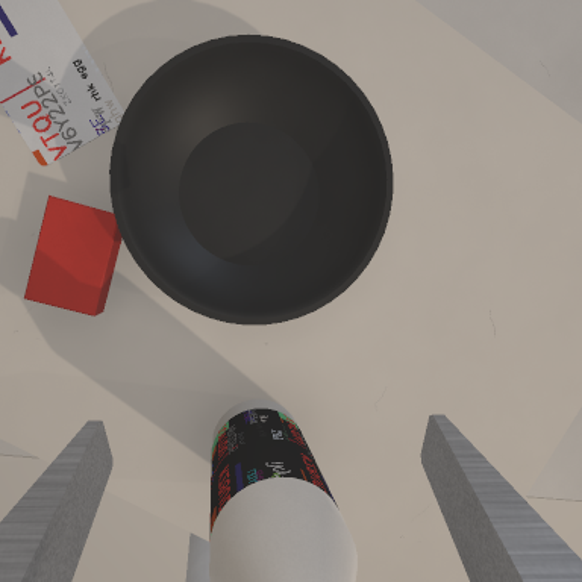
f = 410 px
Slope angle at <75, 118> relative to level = 0 deg
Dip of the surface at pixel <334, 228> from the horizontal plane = 40 deg
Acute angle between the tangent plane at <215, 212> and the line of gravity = 90 deg
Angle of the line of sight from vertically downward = 12 deg
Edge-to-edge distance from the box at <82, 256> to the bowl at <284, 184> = 1.0cm
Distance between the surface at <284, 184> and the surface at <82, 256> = 11.5cm
